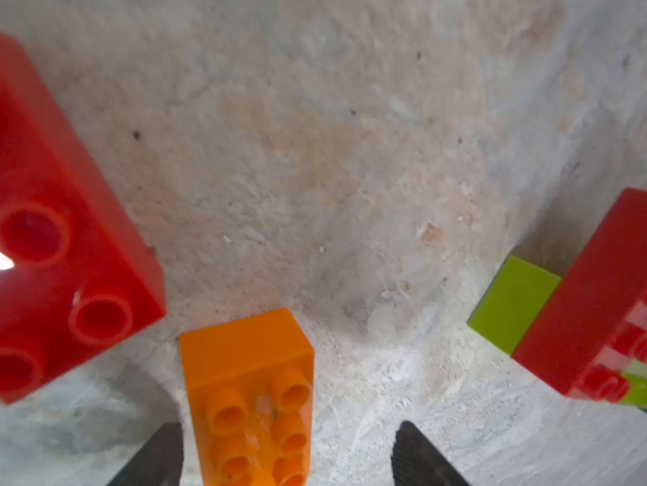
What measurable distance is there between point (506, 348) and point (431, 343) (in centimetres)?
2.4

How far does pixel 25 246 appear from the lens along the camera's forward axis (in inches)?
1.68

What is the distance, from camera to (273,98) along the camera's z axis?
68 millimetres

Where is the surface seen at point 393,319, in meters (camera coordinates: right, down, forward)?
(0.022, 0.024, 0.110)

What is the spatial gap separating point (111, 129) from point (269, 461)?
0.265ft

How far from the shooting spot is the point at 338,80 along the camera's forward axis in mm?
73

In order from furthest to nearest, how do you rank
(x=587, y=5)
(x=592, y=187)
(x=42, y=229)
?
(x=592, y=187) → (x=587, y=5) → (x=42, y=229)

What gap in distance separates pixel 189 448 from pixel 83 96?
90 mm

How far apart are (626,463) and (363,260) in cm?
42.9

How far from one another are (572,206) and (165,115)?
142 millimetres

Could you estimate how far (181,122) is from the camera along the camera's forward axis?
0.061m

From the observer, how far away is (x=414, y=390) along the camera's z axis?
0.131 m

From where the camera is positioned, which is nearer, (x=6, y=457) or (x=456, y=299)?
(x=6, y=457)

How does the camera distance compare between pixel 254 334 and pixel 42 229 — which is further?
pixel 254 334

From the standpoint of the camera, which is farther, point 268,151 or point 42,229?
point 268,151

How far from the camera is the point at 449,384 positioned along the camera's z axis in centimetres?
14.0

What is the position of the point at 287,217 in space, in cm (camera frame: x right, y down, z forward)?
(-0.9, -0.6, 8.0)

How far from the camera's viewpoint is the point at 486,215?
11.2 centimetres

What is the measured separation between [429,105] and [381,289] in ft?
0.164

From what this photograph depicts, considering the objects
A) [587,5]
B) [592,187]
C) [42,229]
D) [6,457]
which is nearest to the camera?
[42,229]

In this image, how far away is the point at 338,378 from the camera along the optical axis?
0.109m

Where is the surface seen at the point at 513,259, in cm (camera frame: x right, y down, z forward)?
(6.8, 0.6, 12.5)

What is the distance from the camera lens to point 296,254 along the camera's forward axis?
3.33 inches
